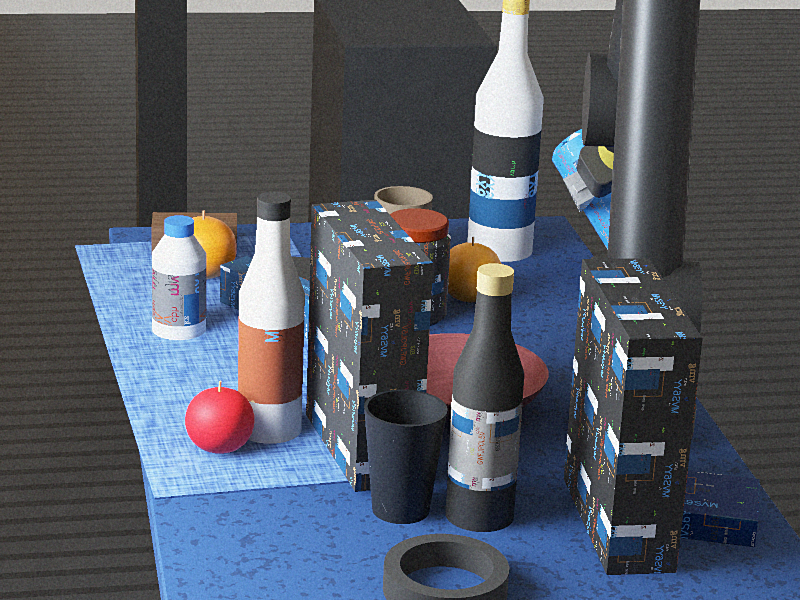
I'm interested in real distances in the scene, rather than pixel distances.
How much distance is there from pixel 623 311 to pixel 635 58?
29.9 cm

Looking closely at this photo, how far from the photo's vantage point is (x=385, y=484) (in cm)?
172.1

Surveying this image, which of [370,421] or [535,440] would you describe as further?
[535,440]

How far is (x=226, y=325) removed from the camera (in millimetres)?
2104

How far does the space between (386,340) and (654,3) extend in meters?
0.395

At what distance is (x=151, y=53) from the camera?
4053mm

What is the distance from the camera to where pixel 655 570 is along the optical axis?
167.6 cm

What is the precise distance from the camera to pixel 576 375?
1768mm

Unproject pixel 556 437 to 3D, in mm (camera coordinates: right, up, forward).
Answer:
(148, -130, 1902)

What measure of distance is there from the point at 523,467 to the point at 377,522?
6.85 inches

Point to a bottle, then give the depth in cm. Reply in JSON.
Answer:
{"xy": [272, 327], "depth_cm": 181.5}

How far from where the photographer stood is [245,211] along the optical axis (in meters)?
4.832

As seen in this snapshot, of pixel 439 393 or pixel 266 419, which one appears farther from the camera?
pixel 439 393

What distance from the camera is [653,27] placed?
181.5 centimetres

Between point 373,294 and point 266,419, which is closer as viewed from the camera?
point 373,294

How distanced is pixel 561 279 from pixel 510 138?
169mm

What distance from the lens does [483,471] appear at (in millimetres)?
1706

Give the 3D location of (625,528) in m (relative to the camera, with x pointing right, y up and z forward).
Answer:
(0.186, -0.188, 1.655)
